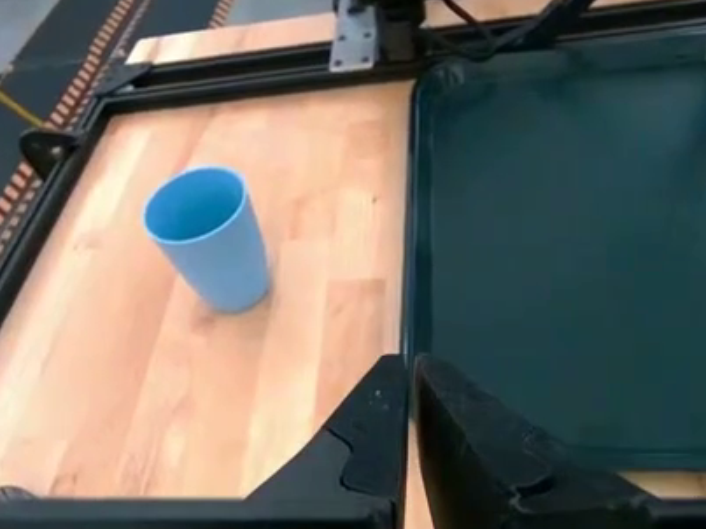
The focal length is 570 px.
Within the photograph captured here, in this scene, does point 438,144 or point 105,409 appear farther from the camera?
point 438,144

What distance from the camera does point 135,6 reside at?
3.022 metres

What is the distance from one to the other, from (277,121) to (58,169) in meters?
0.247

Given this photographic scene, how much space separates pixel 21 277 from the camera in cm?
54.3

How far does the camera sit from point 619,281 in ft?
1.399

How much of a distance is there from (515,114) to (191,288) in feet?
1.171

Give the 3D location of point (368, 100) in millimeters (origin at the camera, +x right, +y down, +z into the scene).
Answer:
(18, -180, 631)

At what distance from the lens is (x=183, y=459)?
399 mm

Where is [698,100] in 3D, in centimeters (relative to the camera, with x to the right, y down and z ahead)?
(32.7, -15.5, 53.5)

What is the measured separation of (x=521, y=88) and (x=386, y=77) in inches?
5.85

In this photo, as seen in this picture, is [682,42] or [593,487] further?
[682,42]

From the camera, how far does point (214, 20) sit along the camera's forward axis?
9.066 ft

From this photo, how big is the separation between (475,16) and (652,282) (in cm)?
41.9

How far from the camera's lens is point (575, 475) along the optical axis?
6.0 cm

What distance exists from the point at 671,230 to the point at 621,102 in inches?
6.66

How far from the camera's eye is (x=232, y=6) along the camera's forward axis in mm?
2886

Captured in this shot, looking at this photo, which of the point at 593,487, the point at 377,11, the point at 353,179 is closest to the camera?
the point at 593,487

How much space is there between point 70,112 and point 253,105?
83.77 inches

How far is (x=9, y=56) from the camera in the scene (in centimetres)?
290.5

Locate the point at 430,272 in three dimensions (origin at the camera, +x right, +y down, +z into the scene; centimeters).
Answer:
(6.3, 0.7, 46.3)

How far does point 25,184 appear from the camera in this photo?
215.6 cm

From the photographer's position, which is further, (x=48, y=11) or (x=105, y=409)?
(x=48, y=11)

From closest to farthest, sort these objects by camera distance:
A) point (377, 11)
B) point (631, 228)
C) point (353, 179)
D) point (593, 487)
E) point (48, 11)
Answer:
1. point (593, 487)
2. point (631, 228)
3. point (353, 179)
4. point (377, 11)
5. point (48, 11)
